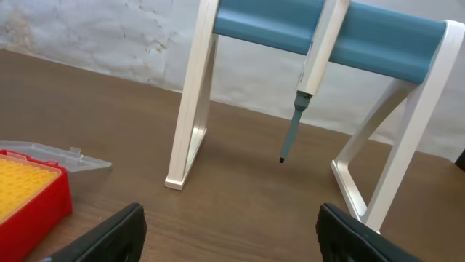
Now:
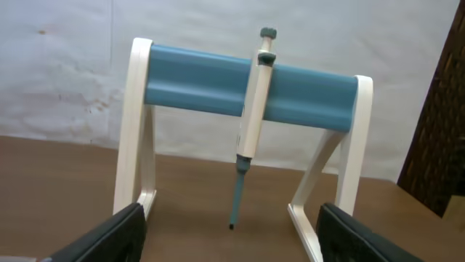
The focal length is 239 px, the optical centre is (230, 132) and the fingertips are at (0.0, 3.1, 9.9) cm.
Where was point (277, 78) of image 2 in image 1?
[352, 16]
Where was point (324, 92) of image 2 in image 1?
[402, 37]
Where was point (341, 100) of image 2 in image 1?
[421, 47]
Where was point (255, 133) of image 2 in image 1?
[320, 71]
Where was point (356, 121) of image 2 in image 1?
[433, 72]
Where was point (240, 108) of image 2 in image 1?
[306, 45]
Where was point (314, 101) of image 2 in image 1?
[388, 46]
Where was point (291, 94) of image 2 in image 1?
[365, 36]
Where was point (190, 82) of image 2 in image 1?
[260, 14]
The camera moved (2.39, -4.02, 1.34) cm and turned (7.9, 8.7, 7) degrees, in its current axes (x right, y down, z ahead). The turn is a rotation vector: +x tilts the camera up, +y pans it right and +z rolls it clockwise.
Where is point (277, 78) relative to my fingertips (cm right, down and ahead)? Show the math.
In image 1: (352, 16)
Lens distortion: small
Corrected for the turn = (352, 16) rotated by (-7.9, -8.7, -7) degrees = (293, 49)
Shift in y = 49 - 78 = -29 px
Pixels from centre = 49 - 132 = -83 px
Depth = (focal length * move down - pixels from centre * move ahead) / shift = (239 * (-4.02) - (-83) * 1.34) / (-29) = (-960.78 - (-111.22)) / (-29) = -849.56 / (-29) = 29.3 cm
Right of the camera = (x - centre x) * depth / focal length = (277 - 230) * 29.3 / 239 = 5.8 cm
Down from the camera = (y - centre y) * depth / focal length = (78 - 132) * 29.3 / 239 = -6.6 cm
Offset = (right, down, depth) - fingertips = (5.8, -6.6, 29.3) - (0.0, 3.1, 9.9) = (5.8, -9.7, 19.4) cm
Between the fingers? no
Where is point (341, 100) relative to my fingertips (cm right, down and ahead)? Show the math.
In image 1: (421, 47)
Lens distortion: small
Corrected for the turn = (421, 47) rotated by (-7.9, -8.7, -7) degrees = (354, 71)
Shift in y = 71 - 100 = -29 px
Pixels from centre = 71 - 132 = -61 px
Depth = (focal length * move down - pixels from centre * move ahead) / shift = (239 * (-4.02) - (-61) * 1.34) / (-29) = (-960.78 - (-81.74)) / (-29) = -879.04 / (-29) = 30.3 cm
Right of the camera = (x - centre x) * depth / focal length = (341 - 230) * 30.3 / 239 = 14.1 cm
Down from the camera = (y - centre y) * depth / focal length = (100 - 132) * 30.3 / 239 = -4.1 cm
Offset = (right, down, depth) - fingertips = (14.1, -4.1, 30.3) - (0.0, 3.1, 9.9) = (14.1, -7.2, 20.4) cm
Between the fingers? no
